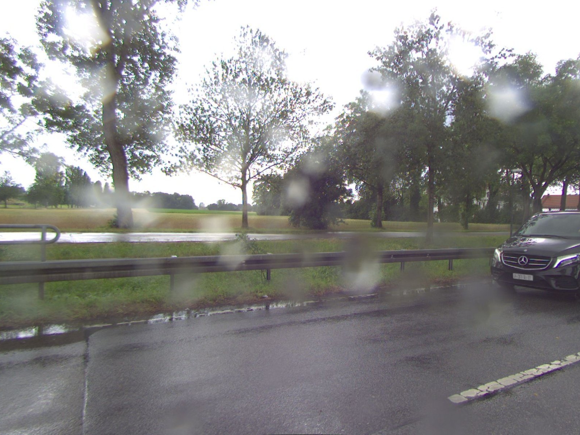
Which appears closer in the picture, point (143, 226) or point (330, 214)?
point (143, 226)

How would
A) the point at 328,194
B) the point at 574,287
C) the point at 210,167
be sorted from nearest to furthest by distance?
the point at 574,287, the point at 210,167, the point at 328,194

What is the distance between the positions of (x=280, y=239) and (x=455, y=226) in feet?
106

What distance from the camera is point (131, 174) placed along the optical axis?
2394cm

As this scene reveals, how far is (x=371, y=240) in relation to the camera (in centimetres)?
1976

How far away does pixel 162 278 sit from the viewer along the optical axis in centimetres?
795

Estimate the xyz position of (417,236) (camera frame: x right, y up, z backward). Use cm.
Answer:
(840, -118, -2318)

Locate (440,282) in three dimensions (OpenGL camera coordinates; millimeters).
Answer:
(3733, -1563, -8678)

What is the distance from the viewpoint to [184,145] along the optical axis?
27318mm

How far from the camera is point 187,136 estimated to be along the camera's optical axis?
23574 millimetres

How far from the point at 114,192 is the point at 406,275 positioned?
63.0 ft

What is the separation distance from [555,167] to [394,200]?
50032 mm

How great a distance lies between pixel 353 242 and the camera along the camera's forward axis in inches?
701

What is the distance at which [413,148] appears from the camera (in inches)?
726

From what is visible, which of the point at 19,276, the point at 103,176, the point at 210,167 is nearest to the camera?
the point at 19,276

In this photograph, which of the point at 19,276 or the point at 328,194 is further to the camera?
the point at 328,194

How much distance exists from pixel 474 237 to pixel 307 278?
2091cm

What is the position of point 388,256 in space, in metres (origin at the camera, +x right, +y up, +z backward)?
(2.49, -0.95, -8.92)

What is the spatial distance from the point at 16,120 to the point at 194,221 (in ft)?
38.8

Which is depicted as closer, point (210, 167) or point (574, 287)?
point (574, 287)

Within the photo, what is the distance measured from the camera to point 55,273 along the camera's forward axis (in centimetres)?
570

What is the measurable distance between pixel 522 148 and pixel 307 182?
1639 centimetres

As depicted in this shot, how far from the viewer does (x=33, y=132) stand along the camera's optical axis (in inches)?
740
